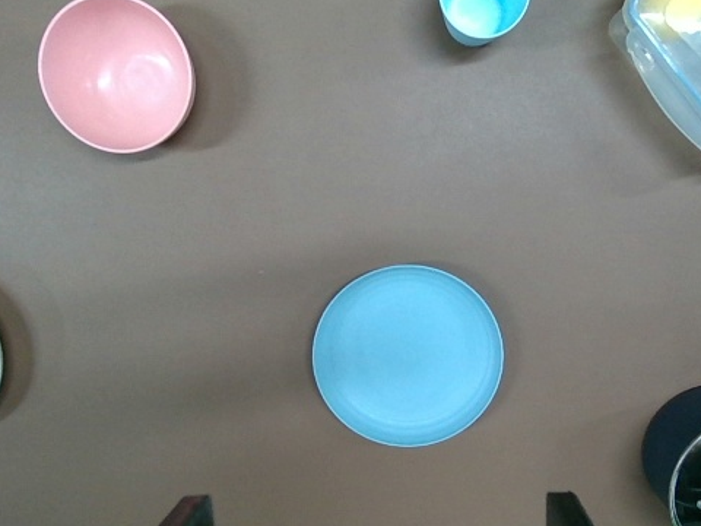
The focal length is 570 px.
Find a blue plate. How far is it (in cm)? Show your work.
Pixel: (408, 355)
Edge pixels: (311, 356), (504, 356)
Size in pixels = 504 - 311 = 193 px
Actual size ~ 20.7 cm
Distance from the camera = focal length * actual size / size in pixels = 570 * 20.7 / 193 = 61.1 cm
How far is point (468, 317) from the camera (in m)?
0.609
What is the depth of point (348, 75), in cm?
55.7
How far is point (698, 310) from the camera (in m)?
0.611
